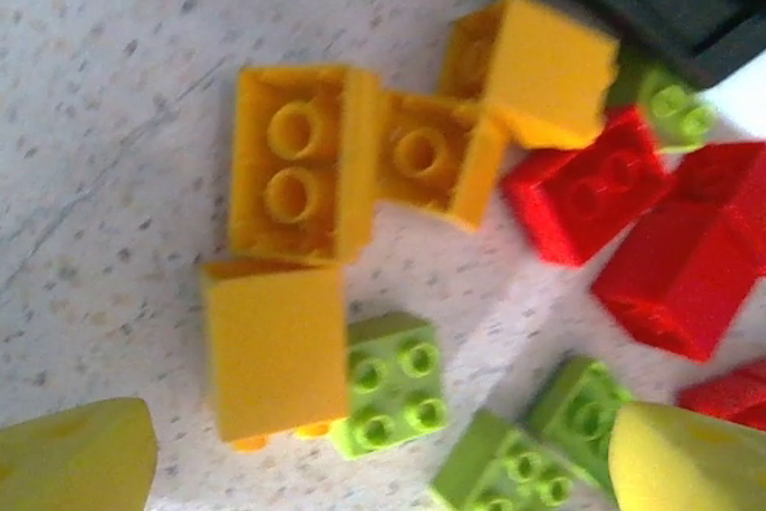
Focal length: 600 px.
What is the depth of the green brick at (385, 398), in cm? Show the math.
True span ≈ 3.7 cm
Edge pixels: (377, 316), (390, 447)
Span in the image = sqrt((390 - 377)^2 + (447 - 316)^2) = 132 px
Distance = focal length * true span / span in the image = 600 * 3.7 / 132 = 16.8 cm
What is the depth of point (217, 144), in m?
0.165
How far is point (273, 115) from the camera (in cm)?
15.3
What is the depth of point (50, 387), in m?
0.152
